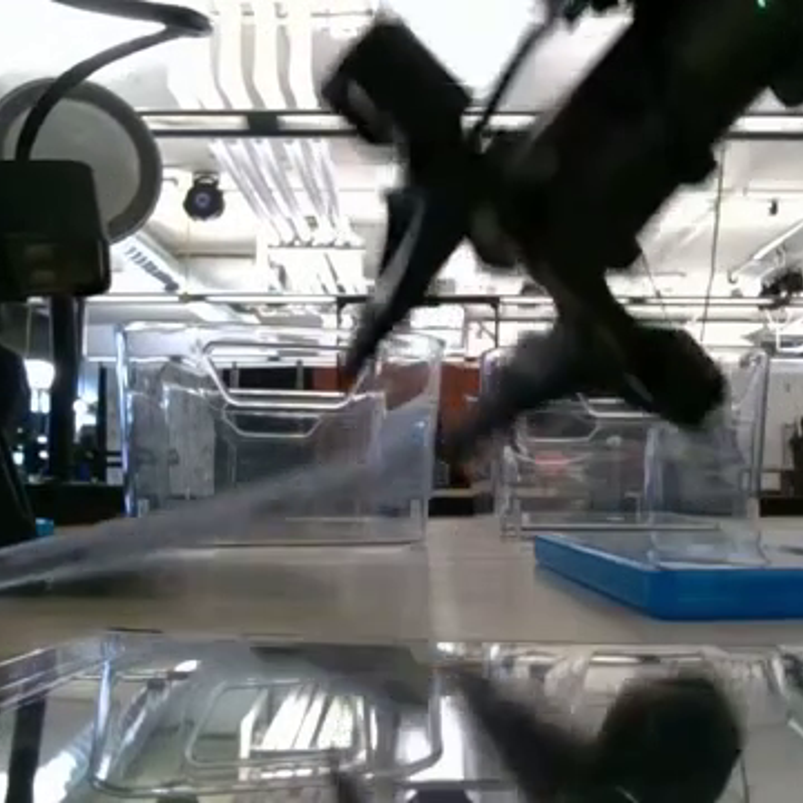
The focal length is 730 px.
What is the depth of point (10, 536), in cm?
20.8
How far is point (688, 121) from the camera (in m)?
0.25
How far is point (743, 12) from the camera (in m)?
0.25
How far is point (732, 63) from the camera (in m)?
0.25
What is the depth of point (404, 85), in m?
0.22
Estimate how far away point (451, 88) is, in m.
0.22
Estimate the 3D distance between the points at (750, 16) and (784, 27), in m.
0.01
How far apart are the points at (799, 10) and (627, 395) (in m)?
0.16
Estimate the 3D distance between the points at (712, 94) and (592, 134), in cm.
4.5
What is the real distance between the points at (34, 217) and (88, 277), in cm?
3.8
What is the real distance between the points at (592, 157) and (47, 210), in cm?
18.6
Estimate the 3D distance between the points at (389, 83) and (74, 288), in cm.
15.4
